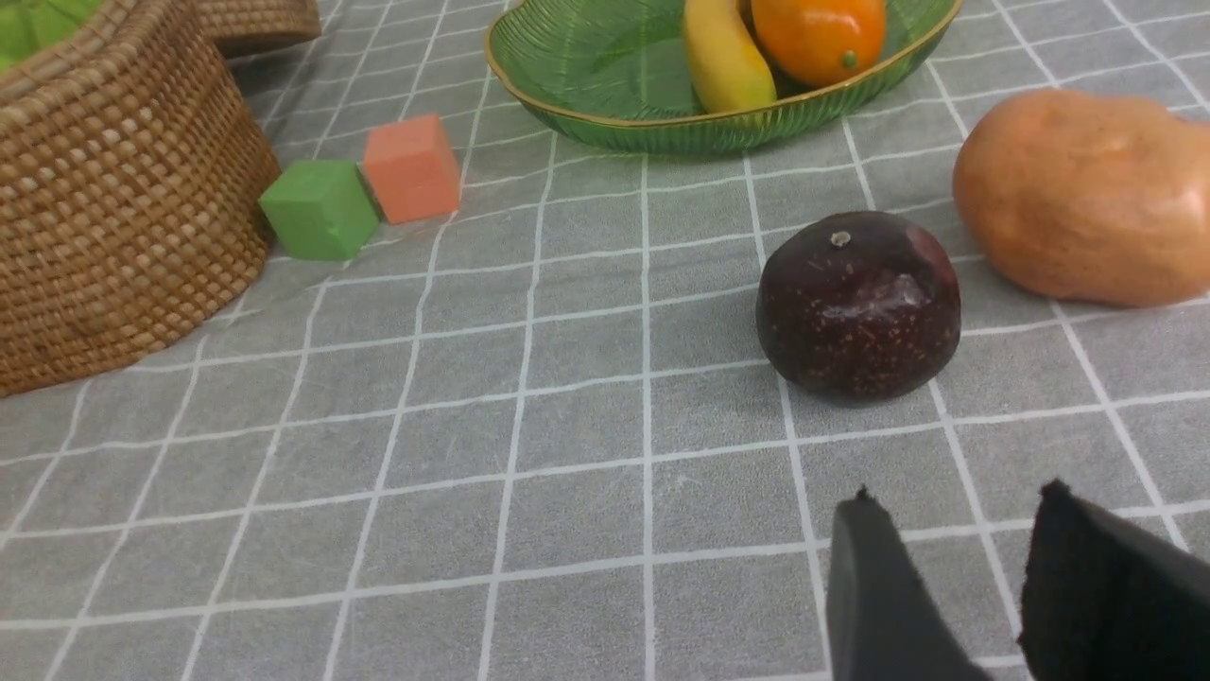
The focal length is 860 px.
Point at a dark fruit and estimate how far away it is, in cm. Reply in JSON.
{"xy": [859, 307], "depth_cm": 25.5}
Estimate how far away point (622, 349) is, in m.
0.328
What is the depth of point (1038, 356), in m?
0.285
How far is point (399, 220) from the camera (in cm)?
43.0
